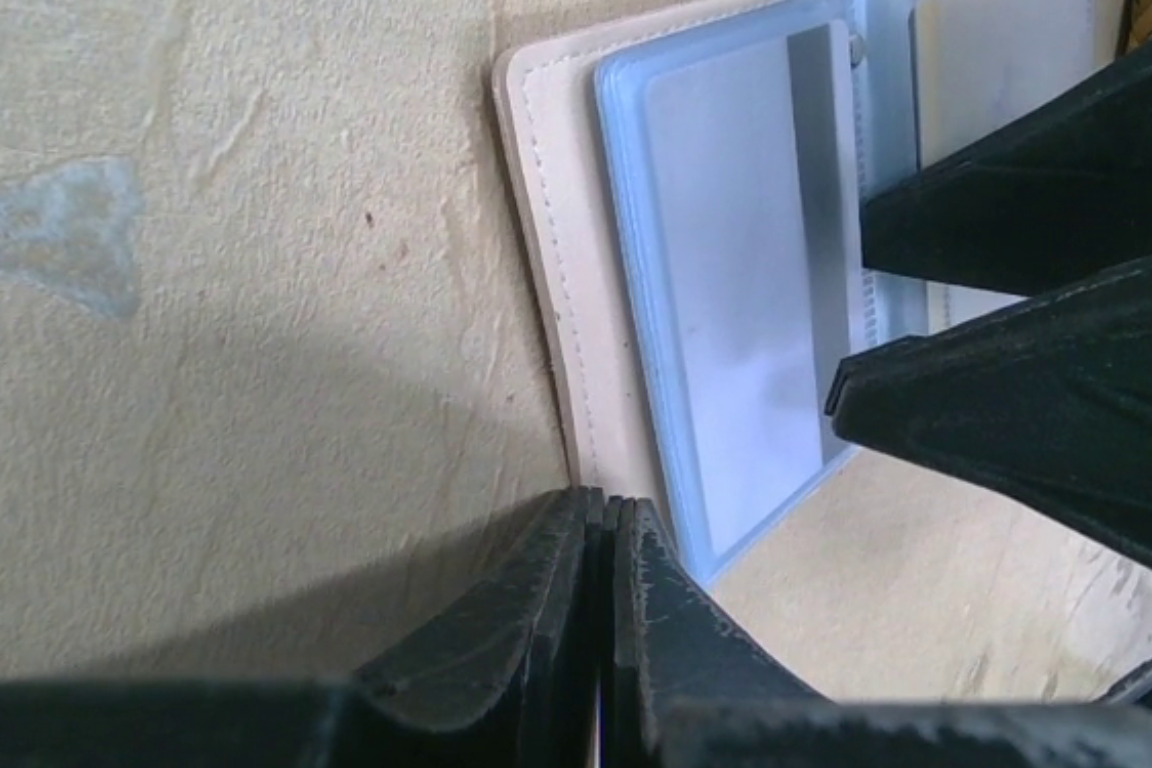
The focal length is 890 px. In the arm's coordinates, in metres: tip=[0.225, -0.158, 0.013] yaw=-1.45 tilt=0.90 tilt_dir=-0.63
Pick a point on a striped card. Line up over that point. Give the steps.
Striped card: at (732, 261)
Where the gripper would land: (578, 497)
Error right in the picture ≈ 0.026 m
Error up in the picture ≈ 0.040 m
Picture right, in the arm's axes = (cos(yaw), sin(yaw)) = (cos(-1.45), sin(-1.45)) = (0.121, -0.993)
Picture up, in the arm's axes = (-sin(yaw), cos(yaw)) = (0.993, 0.121)
Move = error right × picture right + error up × picture up = 0.026 × (0.121, -0.993) + 0.040 × (0.993, 0.121) = (0.043, -0.021) m
Target = tip + move = (0.225, -0.158) + (0.043, -0.021) = (0.268, -0.179) m
Length of the move = √(0.043² + (-0.021)²) = 0.048 m
Lined up already (within 0.02 m)? 0.048 ≥ 0.02, so no
